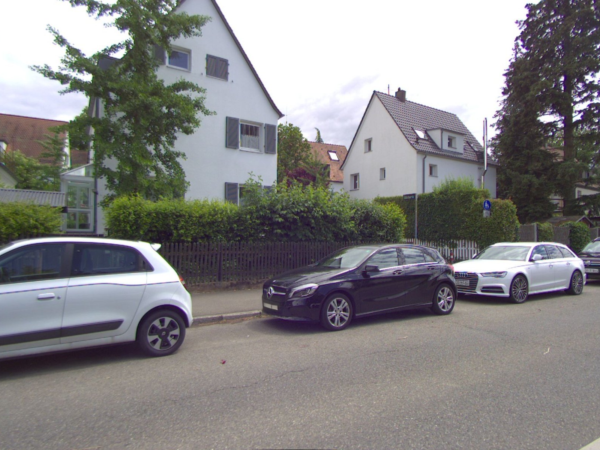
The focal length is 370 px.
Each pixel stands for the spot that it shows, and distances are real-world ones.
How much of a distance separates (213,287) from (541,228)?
17.0m

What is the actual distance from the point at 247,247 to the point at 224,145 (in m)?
7.45

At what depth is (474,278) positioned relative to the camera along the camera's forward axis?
8.95 metres

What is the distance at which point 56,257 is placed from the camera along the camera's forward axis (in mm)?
4472

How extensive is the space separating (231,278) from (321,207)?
350cm

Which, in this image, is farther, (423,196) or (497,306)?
(423,196)

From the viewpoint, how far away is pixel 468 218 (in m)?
15.8

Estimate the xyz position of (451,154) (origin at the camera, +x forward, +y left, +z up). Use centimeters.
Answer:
(2682, -1097, 493)

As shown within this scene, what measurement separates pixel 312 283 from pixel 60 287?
3.55 metres

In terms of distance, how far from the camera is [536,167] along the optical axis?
29.7 m

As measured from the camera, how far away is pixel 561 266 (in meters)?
10.2

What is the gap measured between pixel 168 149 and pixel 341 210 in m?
6.05

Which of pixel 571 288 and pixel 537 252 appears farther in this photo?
pixel 571 288

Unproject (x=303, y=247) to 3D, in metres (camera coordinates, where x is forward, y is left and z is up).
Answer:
(10.96, -0.10, -0.64)

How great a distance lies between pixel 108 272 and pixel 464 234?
14824mm

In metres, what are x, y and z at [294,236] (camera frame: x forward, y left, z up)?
(11.21, 0.17, -0.33)

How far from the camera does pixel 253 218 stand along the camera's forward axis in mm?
10573

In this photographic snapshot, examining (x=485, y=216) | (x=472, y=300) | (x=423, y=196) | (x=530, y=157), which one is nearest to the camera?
(x=472, y=300)

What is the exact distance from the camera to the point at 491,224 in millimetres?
15201

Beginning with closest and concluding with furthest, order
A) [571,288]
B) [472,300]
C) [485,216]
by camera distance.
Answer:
[472,300]
[571,288]
[485,216]

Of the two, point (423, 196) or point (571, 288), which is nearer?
point (571, 288)

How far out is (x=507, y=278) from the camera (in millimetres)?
8880

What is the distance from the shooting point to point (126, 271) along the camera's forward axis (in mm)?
4792
